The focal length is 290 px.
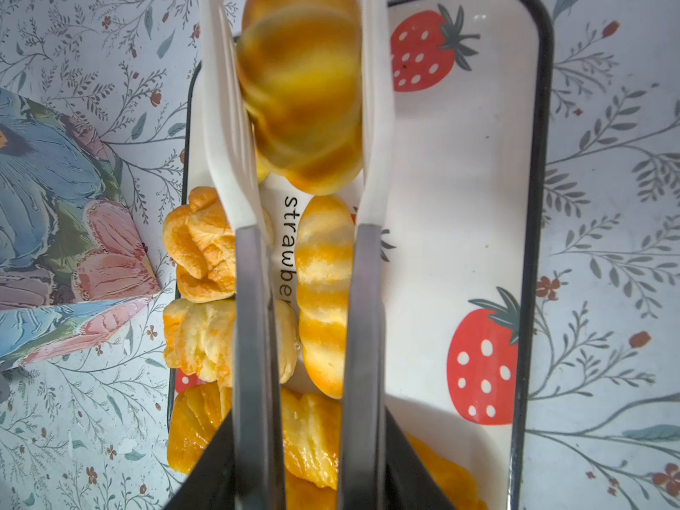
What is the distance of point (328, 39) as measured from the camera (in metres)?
0.088

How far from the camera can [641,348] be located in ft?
0.577

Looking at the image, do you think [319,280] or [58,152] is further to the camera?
[58,152]

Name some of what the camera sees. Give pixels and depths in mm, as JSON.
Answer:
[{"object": "golden roll", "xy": [302, 88], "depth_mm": 90}]

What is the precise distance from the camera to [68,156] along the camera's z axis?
0.247 metres

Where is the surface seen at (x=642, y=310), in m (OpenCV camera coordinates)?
(0.164, 0.028, 0.176)

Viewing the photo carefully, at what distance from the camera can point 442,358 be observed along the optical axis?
199 mm

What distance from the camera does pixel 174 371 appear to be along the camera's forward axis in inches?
9.89

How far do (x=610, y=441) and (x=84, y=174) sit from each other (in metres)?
0.445

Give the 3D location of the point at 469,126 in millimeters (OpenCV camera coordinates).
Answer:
(83, -79, 194)

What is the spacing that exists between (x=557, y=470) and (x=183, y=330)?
9.91 inches

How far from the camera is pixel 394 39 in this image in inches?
7.99

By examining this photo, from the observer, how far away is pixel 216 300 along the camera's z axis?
0.212 meters

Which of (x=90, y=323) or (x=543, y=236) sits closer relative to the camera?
(x=543, y=236)

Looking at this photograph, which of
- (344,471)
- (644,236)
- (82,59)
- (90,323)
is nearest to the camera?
(344,471)

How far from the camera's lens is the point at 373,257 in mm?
70

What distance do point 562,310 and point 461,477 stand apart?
10.9cm

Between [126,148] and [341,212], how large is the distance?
266mm
